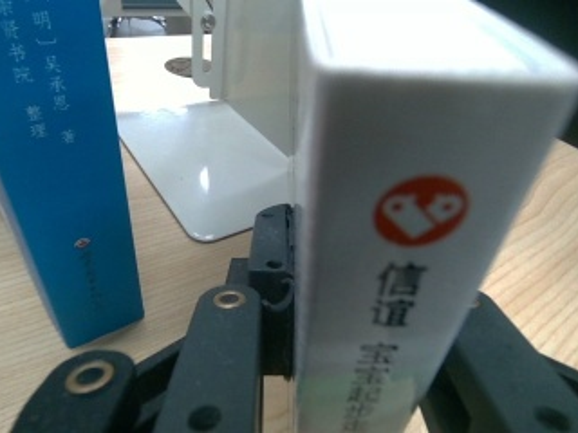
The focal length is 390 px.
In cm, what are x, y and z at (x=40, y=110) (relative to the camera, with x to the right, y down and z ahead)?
(-5.4, -2.3, 8.3)

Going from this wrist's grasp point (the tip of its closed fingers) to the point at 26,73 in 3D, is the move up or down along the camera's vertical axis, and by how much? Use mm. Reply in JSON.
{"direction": "up", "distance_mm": 36}

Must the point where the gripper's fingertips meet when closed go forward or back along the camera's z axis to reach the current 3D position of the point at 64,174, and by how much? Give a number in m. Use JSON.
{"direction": "back", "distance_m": 0.018}

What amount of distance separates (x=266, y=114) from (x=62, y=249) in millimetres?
172

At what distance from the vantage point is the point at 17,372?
126mm

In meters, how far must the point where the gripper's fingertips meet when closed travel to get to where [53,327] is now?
0.104

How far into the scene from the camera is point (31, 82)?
7.9cm

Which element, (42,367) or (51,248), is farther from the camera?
(42,367)

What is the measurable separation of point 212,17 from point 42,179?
21.0cm

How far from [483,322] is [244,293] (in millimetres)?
43

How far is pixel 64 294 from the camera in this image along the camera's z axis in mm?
117

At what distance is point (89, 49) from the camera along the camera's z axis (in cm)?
8.2

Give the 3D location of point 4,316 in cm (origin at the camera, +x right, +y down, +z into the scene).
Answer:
(-10.4, 3.7, 13.9)

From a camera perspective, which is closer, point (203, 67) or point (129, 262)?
point (129, 262)

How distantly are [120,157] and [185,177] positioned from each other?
0.117 meters

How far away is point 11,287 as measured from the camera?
0.149 metres

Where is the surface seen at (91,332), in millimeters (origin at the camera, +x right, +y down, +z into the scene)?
(-70, 41, 135)

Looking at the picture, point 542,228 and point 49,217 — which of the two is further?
point 542,228

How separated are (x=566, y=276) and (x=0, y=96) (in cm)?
25.7

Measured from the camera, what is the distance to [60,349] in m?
0.134

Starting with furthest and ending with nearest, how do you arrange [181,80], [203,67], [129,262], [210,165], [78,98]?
[181,80] > [203,67] > [210,165] > [129,262] > [78,98]

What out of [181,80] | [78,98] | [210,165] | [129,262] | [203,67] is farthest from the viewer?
[181,80]

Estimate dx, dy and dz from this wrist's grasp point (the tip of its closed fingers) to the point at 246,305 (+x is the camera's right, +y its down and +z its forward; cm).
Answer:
(-1.6, 1.0, -4.1)

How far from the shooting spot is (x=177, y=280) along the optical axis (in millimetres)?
166

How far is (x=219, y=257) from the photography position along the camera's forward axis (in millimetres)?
180

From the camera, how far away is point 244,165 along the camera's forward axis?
237mm
